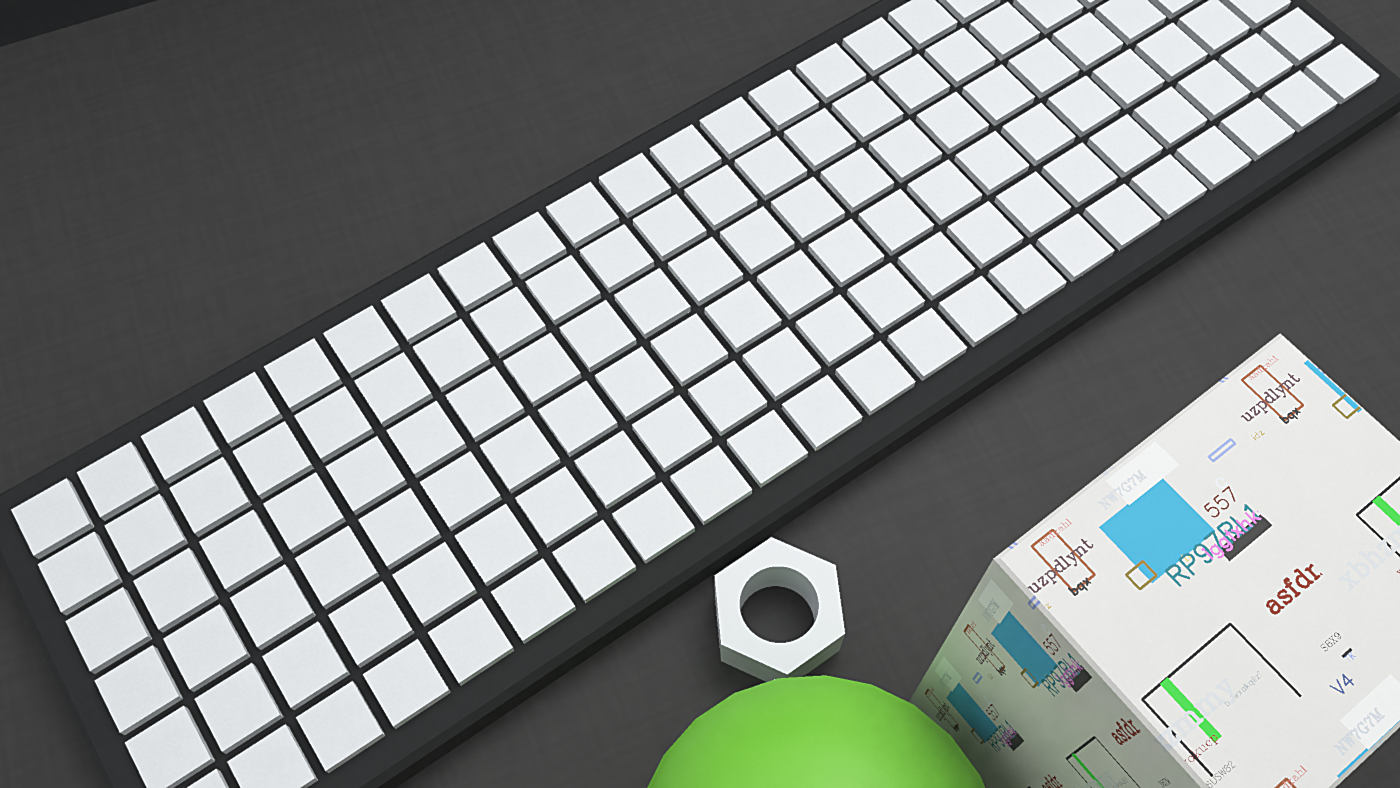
Is the separation between the spot at (1002, 2) and the camera under 30 cm?
Nope.
distance camera the nut @ (790, 575)
(Unit: cm) Reply in plain English.
About 34.4 cm from the camera.
From this vantage point, how far off is the keyboard @ (643, 375), in cm? Reply in plain English.
Looks like 36.5 cm.
In the actual world, the nut @ (790, 575) is how far from the spot at (1177, 300), in cm? Reply in plain English.
Somewhere around 15.3 cm.
Which is closest to the camera between the spot at (1177, 300) and the spot at (220, 630)? Reply in plain English.
The spot at (220, 630), it seems.
What distance is the spot at (697, 573) from the camera at, in cm? Reply in plain English.
I'd say 34.4 cm.
Could you tell me how far apart the spot at (220, 630) and the spot at (697, 573) really are, in cm? Reply in plain English.
The distance is about 12.5 cm.
